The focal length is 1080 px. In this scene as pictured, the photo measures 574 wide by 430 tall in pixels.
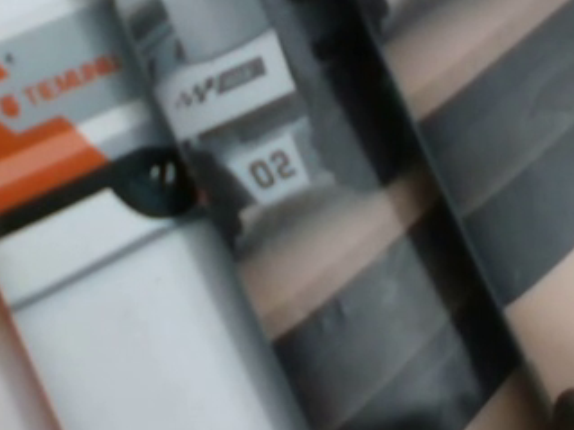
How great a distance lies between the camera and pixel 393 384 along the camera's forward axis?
11.9cm

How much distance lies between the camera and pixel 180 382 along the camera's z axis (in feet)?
0.35

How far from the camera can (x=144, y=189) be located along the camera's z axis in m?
0.10

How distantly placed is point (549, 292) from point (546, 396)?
0.040 feet

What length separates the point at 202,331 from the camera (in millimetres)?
108

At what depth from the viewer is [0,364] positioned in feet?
0.32

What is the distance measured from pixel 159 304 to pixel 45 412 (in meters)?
0.01

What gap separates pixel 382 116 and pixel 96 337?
4.1 centimetres

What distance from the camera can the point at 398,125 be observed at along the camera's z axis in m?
0.12

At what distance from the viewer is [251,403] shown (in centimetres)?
11.0

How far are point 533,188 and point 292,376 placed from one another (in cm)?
3.8

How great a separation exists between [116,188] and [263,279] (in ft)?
0.06

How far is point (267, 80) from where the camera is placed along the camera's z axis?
0.363ft

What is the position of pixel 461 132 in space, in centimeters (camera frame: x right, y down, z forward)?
(1.9, -0.9, 12.4)

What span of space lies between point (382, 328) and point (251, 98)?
2.9cm

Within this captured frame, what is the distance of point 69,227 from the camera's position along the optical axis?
0.10 m

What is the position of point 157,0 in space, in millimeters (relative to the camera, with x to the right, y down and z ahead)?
(-13, -21, 105)

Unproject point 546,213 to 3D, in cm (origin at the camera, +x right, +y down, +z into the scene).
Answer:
(3.0, 0.0, 13.0)
